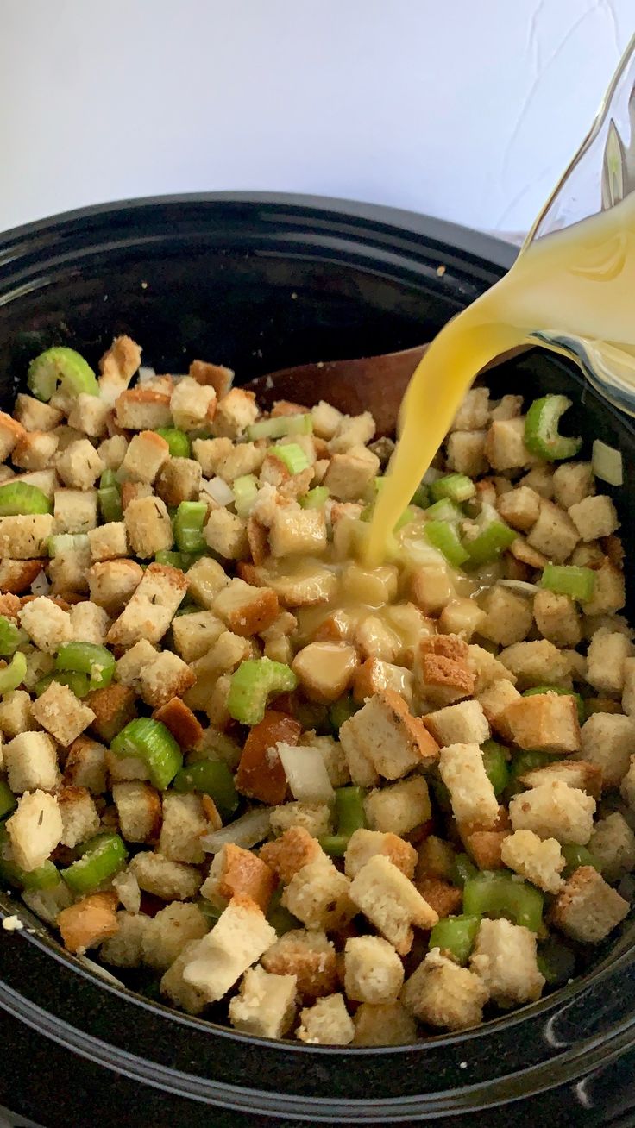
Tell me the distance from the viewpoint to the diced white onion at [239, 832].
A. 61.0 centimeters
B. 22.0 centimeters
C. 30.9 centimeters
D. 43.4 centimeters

D.

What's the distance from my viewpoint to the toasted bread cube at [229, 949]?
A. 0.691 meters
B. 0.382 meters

B.

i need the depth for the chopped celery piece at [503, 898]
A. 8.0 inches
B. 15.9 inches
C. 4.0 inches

B.

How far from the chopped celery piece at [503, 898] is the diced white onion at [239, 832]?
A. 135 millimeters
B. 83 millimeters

B.

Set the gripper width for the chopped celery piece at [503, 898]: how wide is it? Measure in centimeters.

1.2 centimeters

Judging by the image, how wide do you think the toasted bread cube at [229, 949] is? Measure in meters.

0.014 meters

